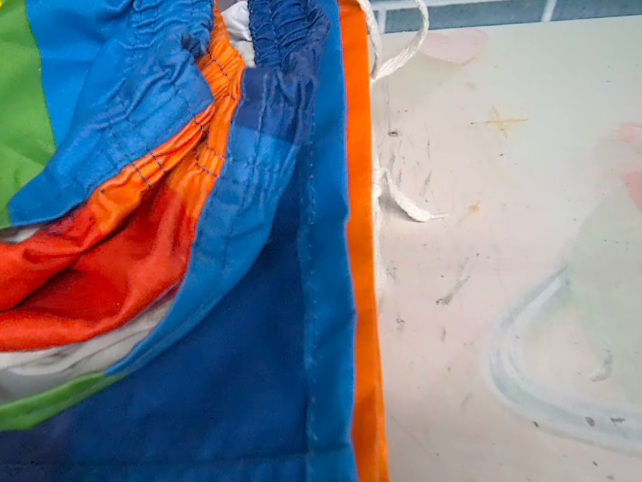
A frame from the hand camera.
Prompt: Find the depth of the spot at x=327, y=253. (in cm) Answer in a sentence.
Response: From the lens, the spot at x=327, y=253 is about 13.0 cm away.

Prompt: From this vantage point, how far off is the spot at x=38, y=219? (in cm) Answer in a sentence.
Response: The camera is separated from the spot at x=38, y=219 by 11.1 cm.

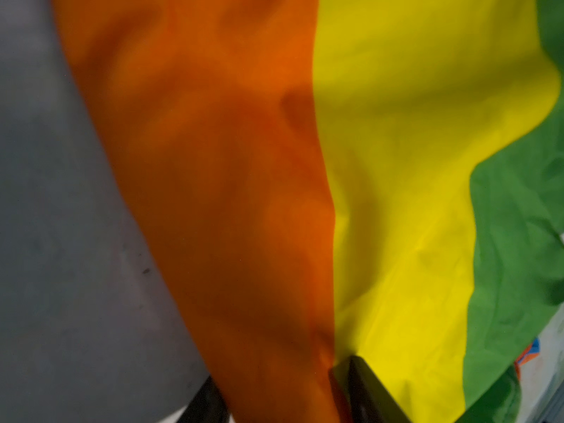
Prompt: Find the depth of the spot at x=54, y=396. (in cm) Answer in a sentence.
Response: From the lens, the spot at x=54, y=396 is about 6.9 cm away.

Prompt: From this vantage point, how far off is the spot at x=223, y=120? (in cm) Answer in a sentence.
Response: The camera is separated from the spot at x=223, y=120 by 6.3 cm.

